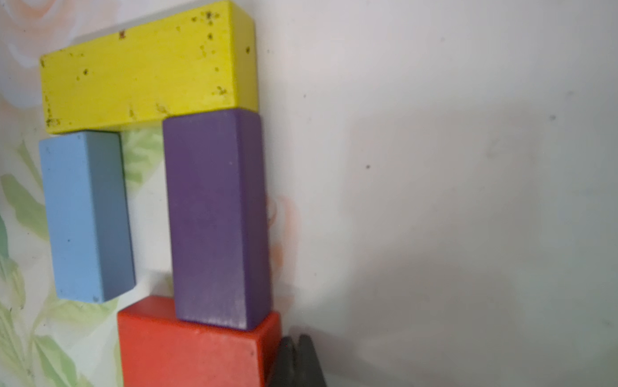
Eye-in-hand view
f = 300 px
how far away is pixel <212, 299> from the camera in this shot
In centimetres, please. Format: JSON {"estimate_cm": 9}
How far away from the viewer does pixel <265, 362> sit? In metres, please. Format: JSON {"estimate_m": 0.09}
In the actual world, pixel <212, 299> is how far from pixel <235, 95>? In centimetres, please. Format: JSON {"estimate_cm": 6}
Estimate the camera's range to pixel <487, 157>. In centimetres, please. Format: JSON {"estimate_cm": 8}
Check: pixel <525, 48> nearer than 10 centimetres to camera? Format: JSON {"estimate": true}
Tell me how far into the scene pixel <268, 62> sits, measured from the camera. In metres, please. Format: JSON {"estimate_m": 0.09}
